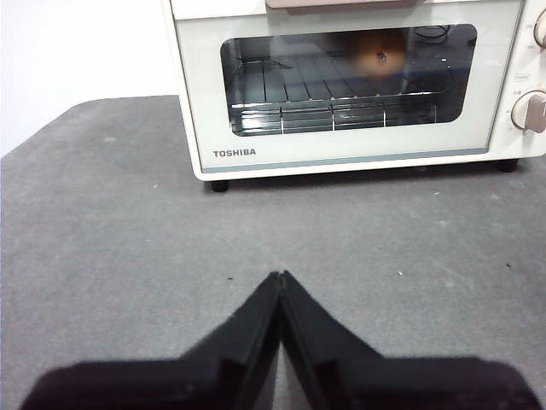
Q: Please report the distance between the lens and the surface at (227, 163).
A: 38.5 cm.
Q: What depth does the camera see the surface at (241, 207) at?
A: 39.0 cm.
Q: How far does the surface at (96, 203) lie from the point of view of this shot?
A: 41.2 cm.
